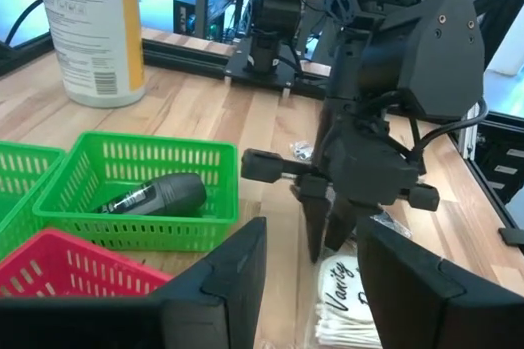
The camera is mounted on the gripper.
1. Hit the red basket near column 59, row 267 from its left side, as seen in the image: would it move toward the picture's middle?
yes
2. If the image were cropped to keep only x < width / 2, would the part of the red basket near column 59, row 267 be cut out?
no
